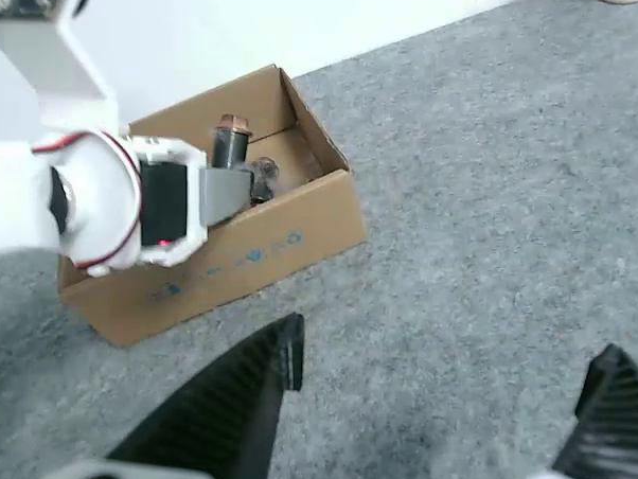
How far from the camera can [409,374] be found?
8.38 inches

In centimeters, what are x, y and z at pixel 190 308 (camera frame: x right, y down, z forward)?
(-7.0, 3.8, 26.4)

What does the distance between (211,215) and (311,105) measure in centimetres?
22.4

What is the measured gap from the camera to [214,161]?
263 mm

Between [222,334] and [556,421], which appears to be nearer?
[556,421]

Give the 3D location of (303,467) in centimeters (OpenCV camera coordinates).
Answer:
(-0.6, 9.4, 19.7)

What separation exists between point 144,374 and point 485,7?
424 mm

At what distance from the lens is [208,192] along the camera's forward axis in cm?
20.2

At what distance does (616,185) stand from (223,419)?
0.836 ft

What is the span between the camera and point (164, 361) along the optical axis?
0.254m

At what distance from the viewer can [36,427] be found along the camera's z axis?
24.7 centimetres

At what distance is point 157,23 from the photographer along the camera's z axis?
1.316 feet

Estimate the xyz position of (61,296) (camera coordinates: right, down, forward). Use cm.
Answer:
(-12.2, 2.7, 23.3)

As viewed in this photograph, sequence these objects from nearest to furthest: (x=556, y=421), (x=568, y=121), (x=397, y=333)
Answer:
(x=556, y=421)
(x=397, y=333)
(x=568, y=121)

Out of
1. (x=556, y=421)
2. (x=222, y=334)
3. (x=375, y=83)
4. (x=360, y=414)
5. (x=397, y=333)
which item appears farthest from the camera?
(x=375, y=83)

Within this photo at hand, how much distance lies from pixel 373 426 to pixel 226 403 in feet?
0.417

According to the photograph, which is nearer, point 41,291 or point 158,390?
point 158,390

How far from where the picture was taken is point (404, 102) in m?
0.368

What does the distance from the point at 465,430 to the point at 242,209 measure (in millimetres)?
146

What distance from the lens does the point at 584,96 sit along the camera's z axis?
316 mm

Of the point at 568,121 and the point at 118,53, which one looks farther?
the point at 118,53

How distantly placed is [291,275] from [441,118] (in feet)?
0.537

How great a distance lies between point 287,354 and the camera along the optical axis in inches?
4.35
